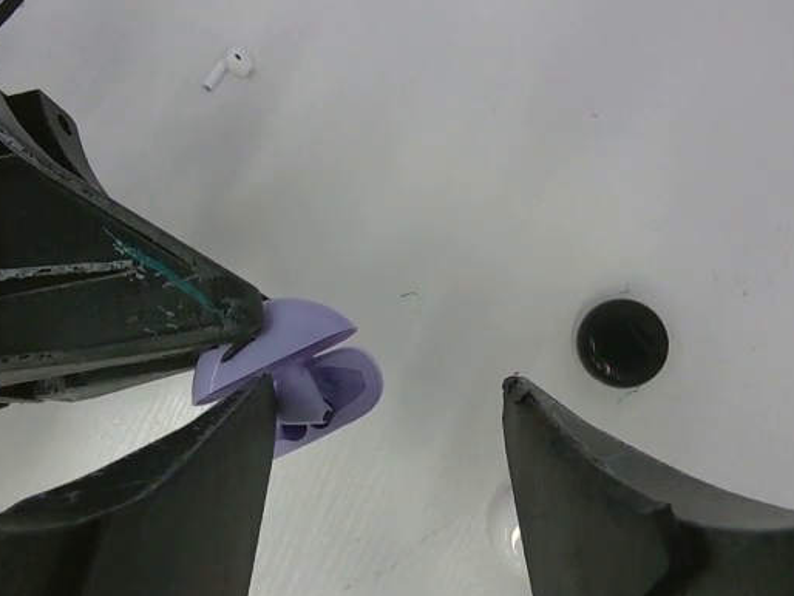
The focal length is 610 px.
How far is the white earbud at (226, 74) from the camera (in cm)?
35.9
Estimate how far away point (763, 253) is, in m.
0.353
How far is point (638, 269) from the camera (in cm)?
34.8
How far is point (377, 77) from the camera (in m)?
0.356
